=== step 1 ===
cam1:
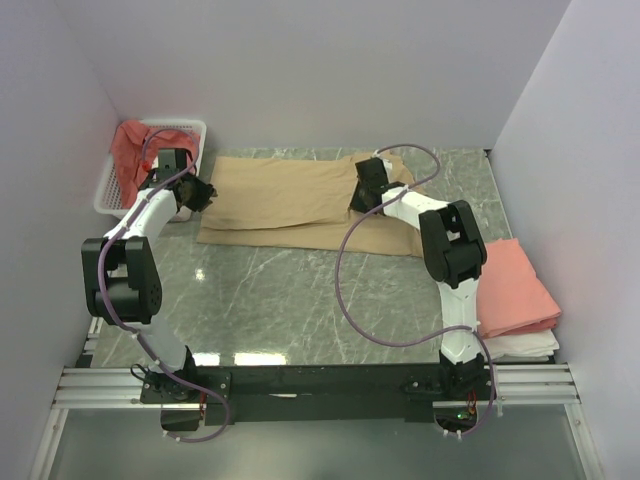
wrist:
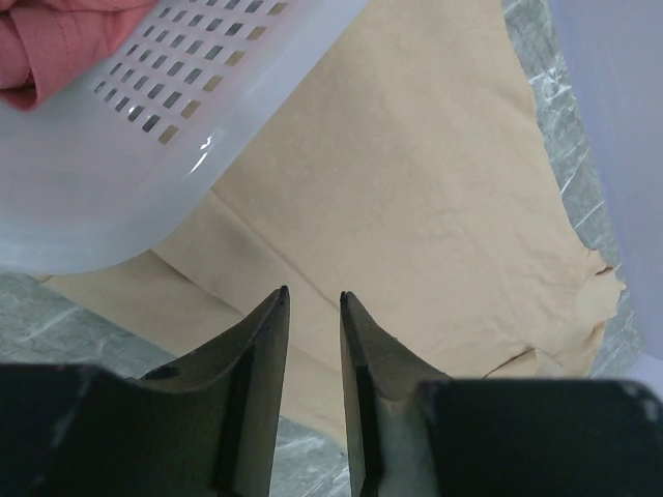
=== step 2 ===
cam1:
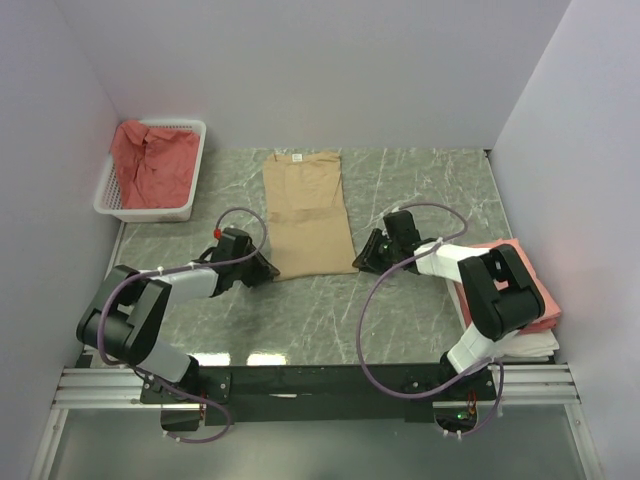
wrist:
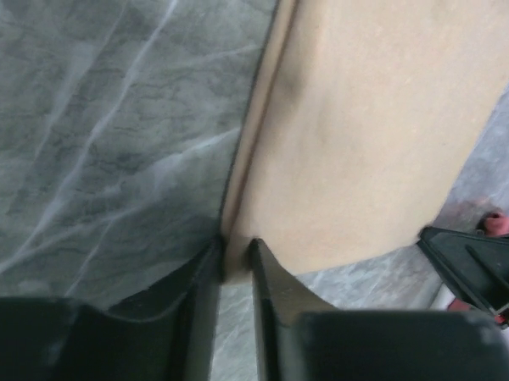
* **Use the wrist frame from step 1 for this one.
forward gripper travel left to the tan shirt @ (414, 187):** 15.2 centimeters
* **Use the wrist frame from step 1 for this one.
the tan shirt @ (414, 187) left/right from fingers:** 6.7 centimeters to the right
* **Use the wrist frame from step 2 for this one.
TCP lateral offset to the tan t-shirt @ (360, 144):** 6.4 centimeters to the right
